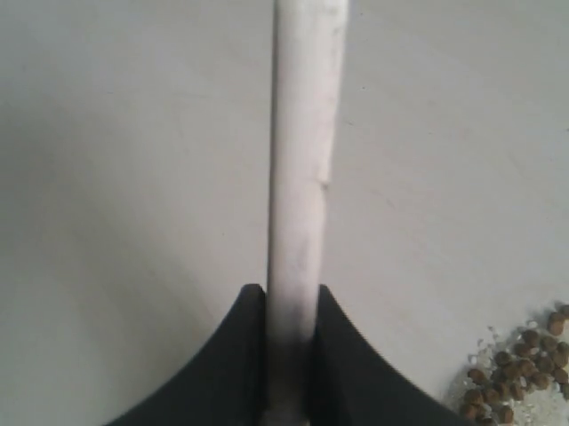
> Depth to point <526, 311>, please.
9.6 inches
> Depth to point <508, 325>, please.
9.5 inches
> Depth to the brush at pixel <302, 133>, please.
2.8 inches
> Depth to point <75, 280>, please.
10.7 inches
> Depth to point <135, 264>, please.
10.8 inches
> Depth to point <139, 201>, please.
11.9 inches
